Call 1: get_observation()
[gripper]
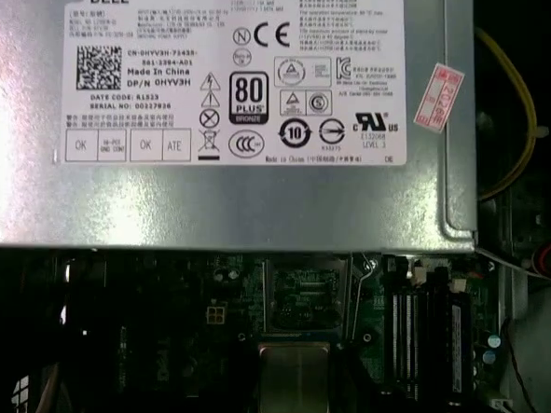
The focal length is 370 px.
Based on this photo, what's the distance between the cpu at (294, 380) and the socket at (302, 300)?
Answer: 7.4 cm
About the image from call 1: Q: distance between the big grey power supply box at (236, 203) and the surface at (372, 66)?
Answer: 4.4 cm
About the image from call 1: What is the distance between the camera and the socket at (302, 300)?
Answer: 22.0 cm
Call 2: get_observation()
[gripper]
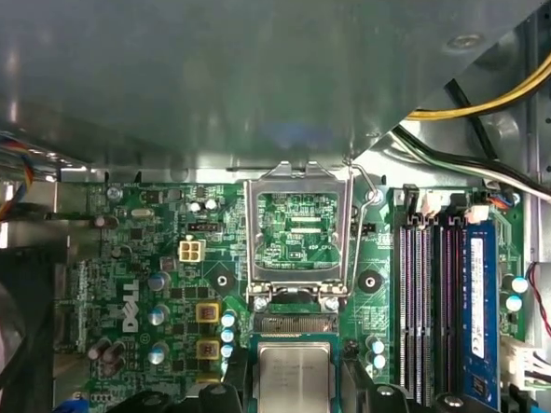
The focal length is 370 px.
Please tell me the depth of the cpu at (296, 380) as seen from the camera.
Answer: 14.8 cm
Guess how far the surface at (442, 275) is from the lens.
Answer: 18.2 cm
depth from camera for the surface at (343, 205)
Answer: 16.9 cm
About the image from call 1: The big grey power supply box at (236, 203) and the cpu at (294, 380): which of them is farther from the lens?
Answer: the cpu
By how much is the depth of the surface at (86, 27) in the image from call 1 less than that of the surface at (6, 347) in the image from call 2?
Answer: 4.0 cm
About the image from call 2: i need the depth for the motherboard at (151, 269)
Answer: 18.7 cm
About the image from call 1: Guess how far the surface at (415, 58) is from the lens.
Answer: 8.5 cm
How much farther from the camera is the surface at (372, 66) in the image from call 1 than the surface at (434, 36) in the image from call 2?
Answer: 2.3 cm
